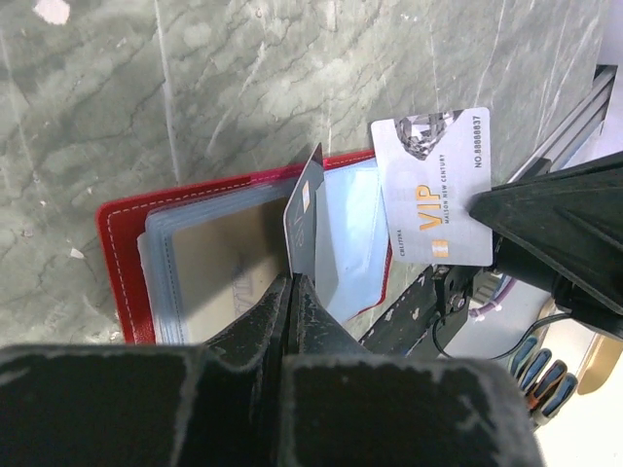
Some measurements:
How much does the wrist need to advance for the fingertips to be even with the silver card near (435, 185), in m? About 0.06 meters, forward only.
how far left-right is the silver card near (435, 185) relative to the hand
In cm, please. Roughly 6 centimeters to the right.
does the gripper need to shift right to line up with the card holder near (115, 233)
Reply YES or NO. NO.
